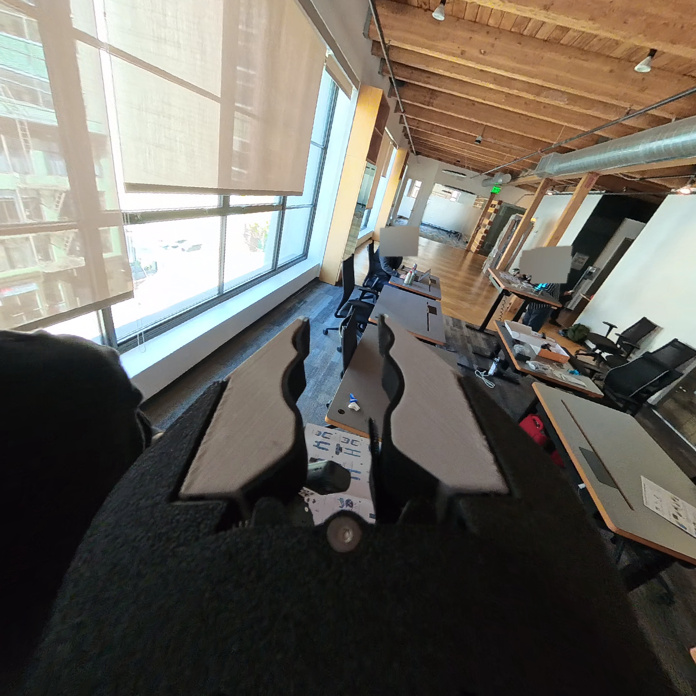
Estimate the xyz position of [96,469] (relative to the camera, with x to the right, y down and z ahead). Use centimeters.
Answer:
(-24.2, 11.8, 28.1)

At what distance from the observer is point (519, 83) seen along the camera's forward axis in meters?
3.64

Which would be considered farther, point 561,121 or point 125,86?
point 561,121

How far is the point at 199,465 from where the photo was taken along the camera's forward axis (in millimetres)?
67

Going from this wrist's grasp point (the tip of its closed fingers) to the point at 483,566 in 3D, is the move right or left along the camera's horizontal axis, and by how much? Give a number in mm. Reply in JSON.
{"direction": "right", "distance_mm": 23}

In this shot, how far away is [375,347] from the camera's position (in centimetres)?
213.1

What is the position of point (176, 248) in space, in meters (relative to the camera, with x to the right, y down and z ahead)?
(-1.331, -0.770, 2.269)

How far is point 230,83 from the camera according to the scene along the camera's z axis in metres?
1.89

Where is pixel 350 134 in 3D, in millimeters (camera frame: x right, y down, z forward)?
(39, -3027, 4143)

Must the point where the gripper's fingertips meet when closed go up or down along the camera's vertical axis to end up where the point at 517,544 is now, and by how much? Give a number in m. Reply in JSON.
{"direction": "down", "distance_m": 0.051}

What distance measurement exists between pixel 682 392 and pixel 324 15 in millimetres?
6091

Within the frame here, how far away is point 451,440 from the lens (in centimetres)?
7.3

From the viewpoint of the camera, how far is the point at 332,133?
13.744 ft

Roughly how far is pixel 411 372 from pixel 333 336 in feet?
11.81

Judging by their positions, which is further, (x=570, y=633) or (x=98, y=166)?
(x=98, y=166)

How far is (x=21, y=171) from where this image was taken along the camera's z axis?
113.9cm

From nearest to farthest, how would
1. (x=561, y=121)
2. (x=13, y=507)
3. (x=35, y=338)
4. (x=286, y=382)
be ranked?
(x=286, y=382), (x=13, y=507), (x=35, y=338), (x=561, y=121)

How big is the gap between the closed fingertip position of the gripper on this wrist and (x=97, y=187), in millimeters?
1886

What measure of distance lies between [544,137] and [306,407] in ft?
19.66

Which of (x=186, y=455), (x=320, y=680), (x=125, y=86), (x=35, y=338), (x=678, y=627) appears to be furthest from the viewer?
(x=678, y=627)

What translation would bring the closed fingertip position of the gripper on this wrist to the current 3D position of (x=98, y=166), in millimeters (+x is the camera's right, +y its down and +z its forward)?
(-1169, -833, 1216)

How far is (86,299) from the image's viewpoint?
58.58 inches

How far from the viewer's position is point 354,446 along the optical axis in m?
0.88

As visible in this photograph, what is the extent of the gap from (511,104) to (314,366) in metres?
4.75

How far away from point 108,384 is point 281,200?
12.405ft

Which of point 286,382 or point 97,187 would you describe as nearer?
point 286,382

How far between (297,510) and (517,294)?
4.09m
